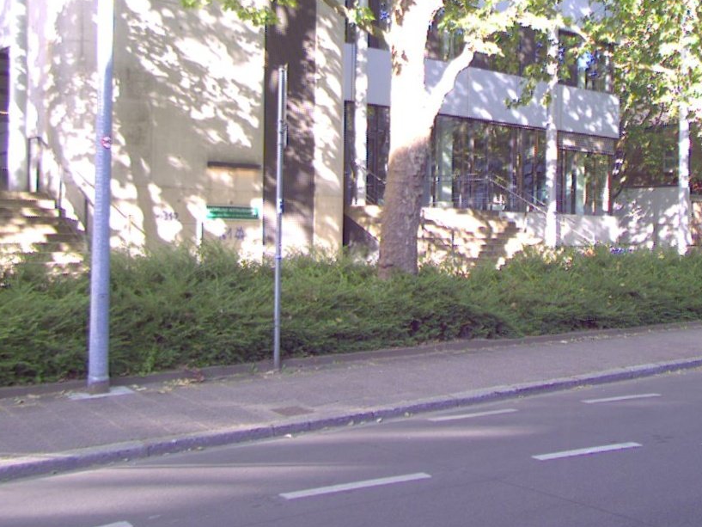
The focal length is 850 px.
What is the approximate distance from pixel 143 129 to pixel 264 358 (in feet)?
29.0

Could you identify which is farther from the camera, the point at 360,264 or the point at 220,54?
the point at 220,54

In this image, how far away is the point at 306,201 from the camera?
19360 millimetres

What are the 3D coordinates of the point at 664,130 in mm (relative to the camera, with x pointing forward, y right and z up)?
(37892, 14248, 5812)

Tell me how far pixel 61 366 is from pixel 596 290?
27.8ft

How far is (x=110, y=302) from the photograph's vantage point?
939 cm

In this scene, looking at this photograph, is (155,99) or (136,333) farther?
(155,99)

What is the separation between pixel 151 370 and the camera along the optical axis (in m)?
8.69

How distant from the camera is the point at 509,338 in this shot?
11.8m

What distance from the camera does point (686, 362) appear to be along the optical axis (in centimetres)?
1088

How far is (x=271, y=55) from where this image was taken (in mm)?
18707

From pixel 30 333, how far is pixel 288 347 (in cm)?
283

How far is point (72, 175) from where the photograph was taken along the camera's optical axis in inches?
596

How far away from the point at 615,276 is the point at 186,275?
323 inches

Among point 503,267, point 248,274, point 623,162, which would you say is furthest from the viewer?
point 623,162

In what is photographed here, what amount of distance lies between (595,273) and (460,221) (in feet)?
26.9

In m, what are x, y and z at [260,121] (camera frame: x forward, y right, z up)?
(18.52, -1.93, 2.96)

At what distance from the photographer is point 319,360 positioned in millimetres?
9832

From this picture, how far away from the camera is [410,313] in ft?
35.2

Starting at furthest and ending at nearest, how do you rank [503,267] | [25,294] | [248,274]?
[503,267] > [248,274] > [25,294]

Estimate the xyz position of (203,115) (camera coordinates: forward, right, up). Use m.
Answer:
(17.73, -3.04, 2.94)

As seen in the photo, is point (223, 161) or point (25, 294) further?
point (223, 161)

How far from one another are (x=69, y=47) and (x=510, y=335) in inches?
409
